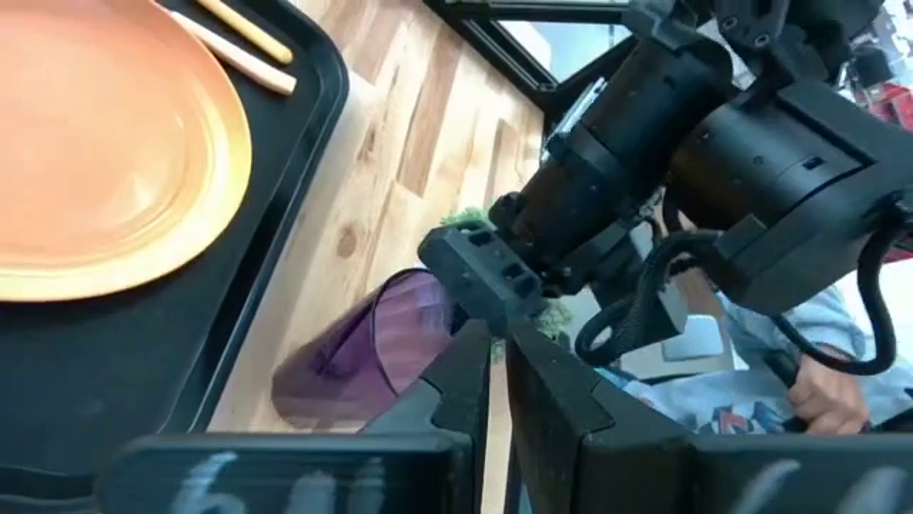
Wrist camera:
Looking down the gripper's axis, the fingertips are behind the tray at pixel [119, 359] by 16.4 centimetres.
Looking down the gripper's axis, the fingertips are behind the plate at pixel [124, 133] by 25.4 centimetres.
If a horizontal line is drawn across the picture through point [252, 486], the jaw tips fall above it.
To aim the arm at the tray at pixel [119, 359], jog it 23.5 centimetres left and 10.8 centimetres down.
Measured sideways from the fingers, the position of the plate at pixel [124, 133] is 25.9 centimetres left.
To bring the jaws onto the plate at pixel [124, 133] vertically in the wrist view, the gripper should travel 2.9 centimetres up.
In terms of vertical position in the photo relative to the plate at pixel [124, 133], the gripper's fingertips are further down.
